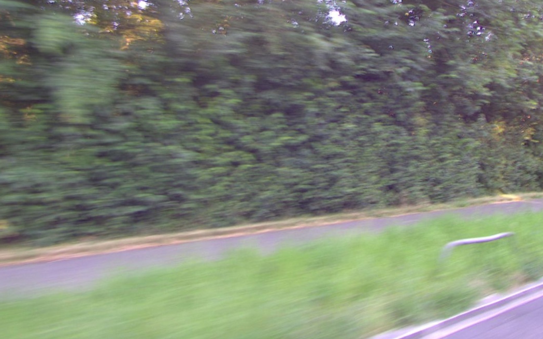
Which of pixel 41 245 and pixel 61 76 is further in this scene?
pixel 41 245

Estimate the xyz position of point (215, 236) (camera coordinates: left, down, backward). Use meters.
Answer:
(0.93, 1.09, -8.69)

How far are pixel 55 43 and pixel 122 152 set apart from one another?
194cm

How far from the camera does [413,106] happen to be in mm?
12270

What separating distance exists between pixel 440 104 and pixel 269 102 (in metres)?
6.35

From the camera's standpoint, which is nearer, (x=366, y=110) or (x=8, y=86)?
(x=8, y=86)

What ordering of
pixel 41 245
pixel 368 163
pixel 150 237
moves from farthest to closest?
pixel 368 163
pixel 150 237
pixel 41 245

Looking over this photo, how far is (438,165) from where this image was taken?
13.2 meters

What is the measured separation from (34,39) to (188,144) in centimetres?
285

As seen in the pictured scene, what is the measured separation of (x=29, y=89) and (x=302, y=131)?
16.7ft

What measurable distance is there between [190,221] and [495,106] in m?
10.9

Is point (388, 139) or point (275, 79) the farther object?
point (388, 139)

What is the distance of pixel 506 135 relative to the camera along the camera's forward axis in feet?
54.5

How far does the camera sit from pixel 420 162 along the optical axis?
12.9 metres

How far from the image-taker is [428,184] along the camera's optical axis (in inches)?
523

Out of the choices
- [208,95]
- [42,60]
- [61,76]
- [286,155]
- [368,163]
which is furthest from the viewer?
[368,163]

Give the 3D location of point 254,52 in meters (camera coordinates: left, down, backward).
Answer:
(0.31, -2.09, -9.47)

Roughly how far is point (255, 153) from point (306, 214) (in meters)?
1.82

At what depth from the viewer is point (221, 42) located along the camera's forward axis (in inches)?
322

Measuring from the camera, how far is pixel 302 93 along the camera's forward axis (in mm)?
9796

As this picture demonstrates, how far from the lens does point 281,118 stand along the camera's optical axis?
999 cm

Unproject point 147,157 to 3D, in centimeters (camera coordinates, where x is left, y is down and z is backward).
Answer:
(206, -20, -860)

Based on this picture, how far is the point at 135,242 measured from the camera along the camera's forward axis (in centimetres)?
802
